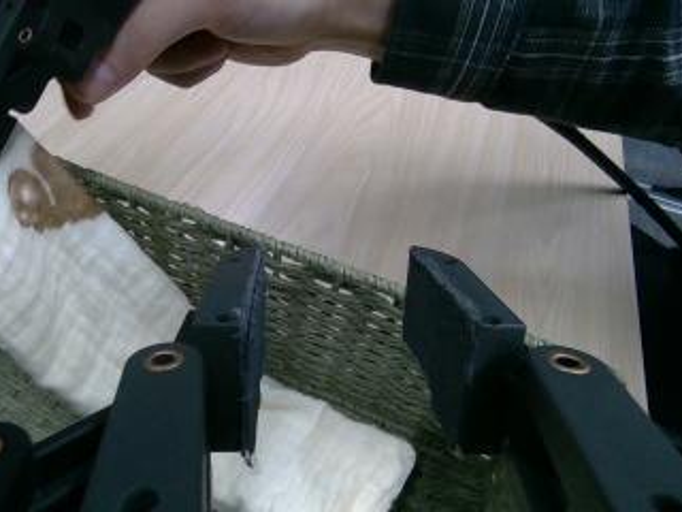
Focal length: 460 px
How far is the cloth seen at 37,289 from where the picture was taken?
17.0 cm
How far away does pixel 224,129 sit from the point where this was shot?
43.3 cm
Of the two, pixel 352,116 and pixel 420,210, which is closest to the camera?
pixel 420,210
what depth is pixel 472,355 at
7.8 cm
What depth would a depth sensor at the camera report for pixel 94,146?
39.5 cm
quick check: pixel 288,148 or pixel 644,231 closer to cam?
pixel 288,148
